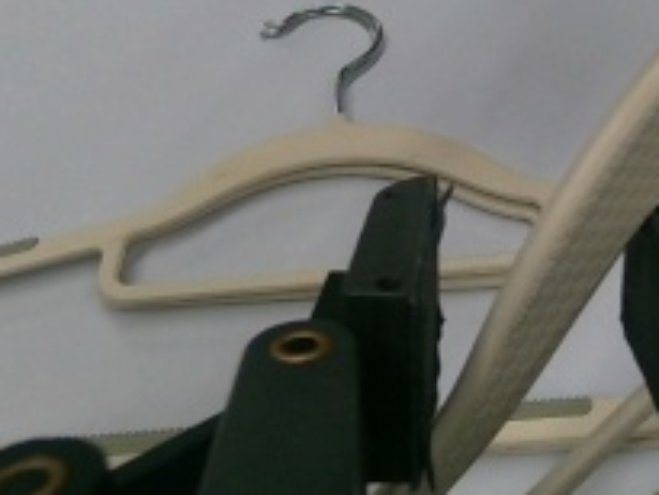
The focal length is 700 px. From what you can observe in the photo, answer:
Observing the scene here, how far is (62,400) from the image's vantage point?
0.23m

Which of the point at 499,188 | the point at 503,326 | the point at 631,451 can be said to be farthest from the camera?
the point at 499,188

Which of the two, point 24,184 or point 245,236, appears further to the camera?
point 24,184

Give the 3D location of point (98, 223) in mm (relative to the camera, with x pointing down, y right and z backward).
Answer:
(-9, -81, -268)

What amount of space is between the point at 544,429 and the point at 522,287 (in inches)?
5.26

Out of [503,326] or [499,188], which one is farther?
[499,188]

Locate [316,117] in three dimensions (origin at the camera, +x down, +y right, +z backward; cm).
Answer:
(-5.3, -0.5, -28.5)

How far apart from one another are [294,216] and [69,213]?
0.271 feet

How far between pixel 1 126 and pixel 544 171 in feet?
0.72

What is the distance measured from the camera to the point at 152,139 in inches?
11.42

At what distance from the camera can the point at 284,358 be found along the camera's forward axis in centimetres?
7.4

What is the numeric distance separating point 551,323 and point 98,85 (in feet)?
0.90

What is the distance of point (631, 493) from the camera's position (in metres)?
0.18

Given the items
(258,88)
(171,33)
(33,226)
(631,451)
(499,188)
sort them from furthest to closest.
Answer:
1. (171,33)
2. (258,88)
3. (33,226)
4. (499,188)
5. (631,451)

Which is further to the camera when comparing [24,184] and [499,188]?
[24,184]

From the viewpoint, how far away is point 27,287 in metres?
0.26

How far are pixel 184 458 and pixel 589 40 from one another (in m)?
0.27

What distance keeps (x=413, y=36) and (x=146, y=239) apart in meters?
0.14

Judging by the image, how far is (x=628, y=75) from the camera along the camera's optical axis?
0.27m

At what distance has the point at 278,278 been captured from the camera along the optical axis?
0.787 feet

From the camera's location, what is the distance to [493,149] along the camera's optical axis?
0.856ft

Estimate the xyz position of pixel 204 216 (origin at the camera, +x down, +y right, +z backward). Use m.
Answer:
(-0.012, -0.044, -0.265)

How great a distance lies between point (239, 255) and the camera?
0.828 ft
